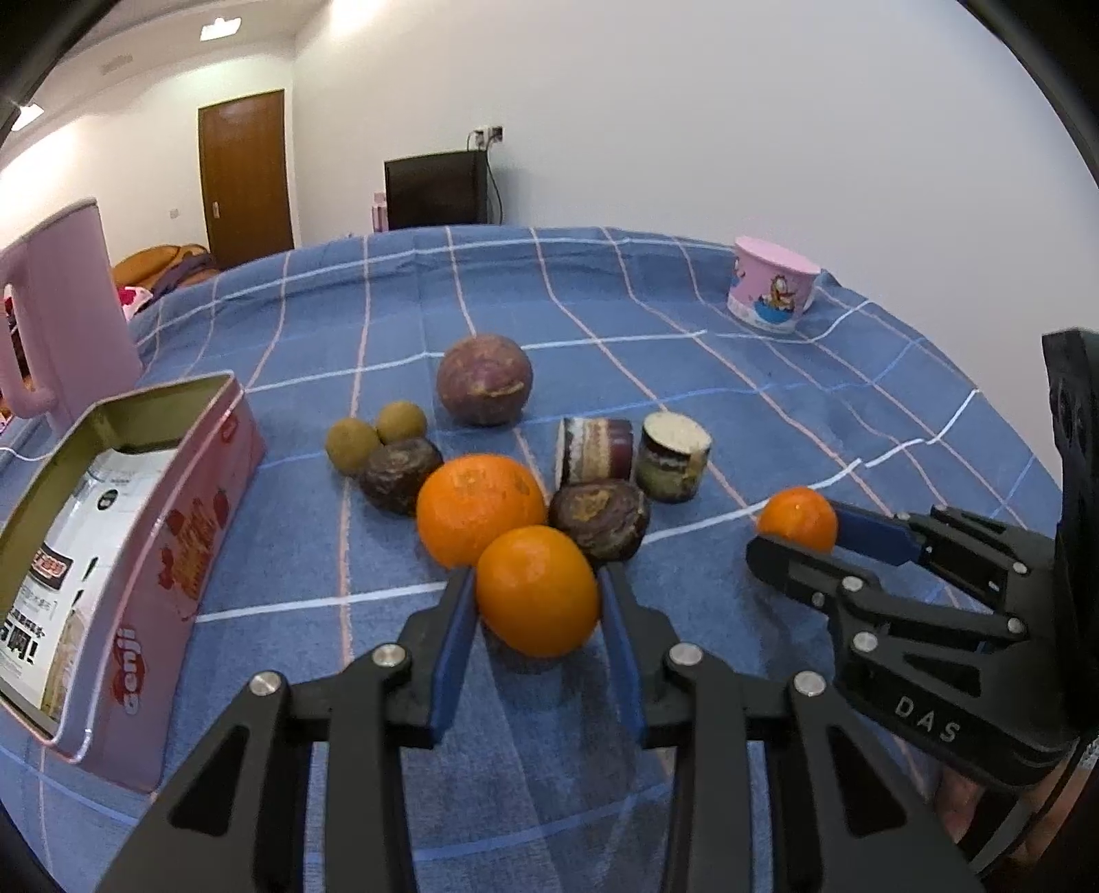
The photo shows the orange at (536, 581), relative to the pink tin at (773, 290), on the left.
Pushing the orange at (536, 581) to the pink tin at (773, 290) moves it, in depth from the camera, farther
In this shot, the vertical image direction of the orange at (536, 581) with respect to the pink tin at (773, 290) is down.
